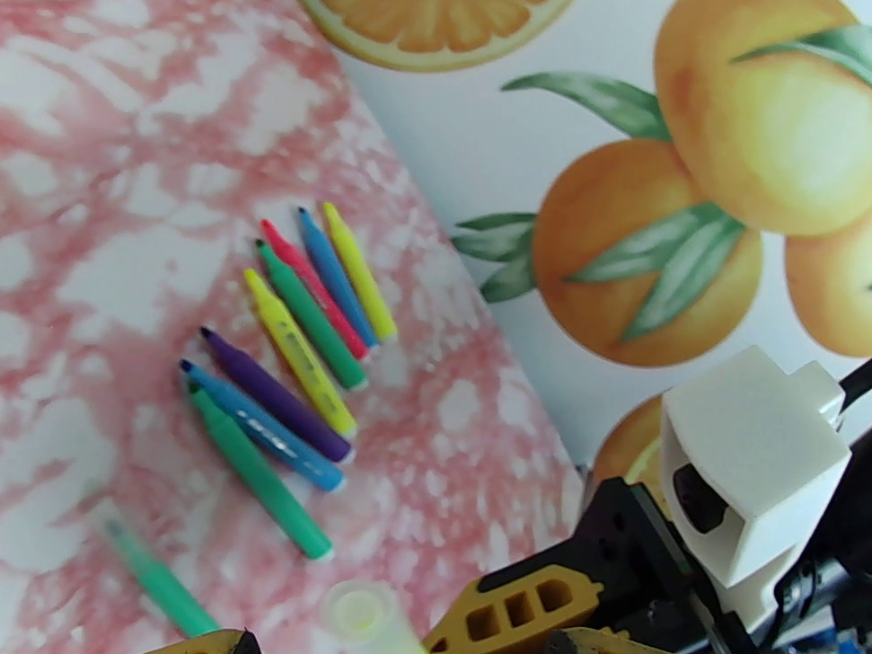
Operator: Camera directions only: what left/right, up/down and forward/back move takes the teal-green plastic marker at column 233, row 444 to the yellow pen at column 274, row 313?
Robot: Right by 0.8 centimetres, up by 7.1 centimetres, forward by 6.4 centimetres
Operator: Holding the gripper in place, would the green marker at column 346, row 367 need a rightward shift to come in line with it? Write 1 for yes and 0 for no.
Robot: 1
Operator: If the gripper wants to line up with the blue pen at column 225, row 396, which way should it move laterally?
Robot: Left
